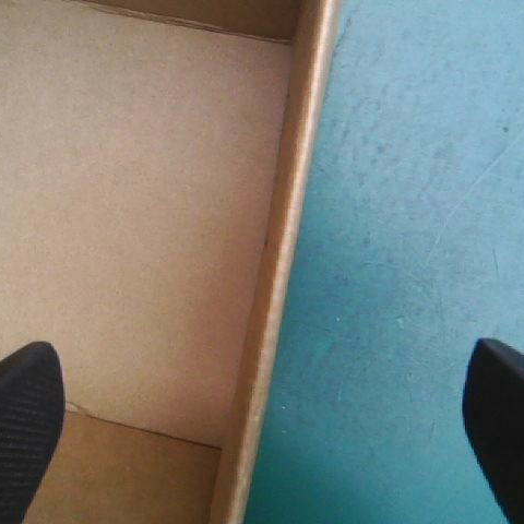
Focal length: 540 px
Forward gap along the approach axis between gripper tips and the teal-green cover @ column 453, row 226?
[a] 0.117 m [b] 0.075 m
a
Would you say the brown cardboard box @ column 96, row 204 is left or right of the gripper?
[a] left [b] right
a
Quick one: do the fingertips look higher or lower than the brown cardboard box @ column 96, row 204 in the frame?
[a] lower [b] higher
a
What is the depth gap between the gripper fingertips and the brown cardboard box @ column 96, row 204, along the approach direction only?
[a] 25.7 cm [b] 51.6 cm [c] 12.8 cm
c
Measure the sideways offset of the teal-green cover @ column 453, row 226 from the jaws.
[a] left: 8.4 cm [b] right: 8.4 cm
b
